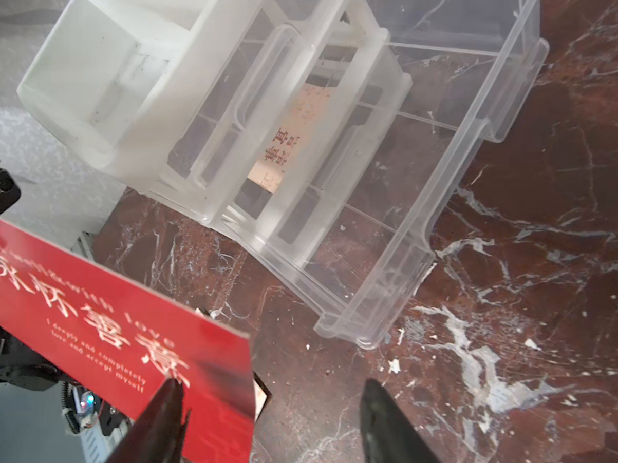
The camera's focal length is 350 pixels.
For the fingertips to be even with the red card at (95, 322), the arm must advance 24 millimetres.
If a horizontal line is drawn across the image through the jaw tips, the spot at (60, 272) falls above it.
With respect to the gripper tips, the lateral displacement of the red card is 59 millimetres left.
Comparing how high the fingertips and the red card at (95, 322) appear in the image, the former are lower.
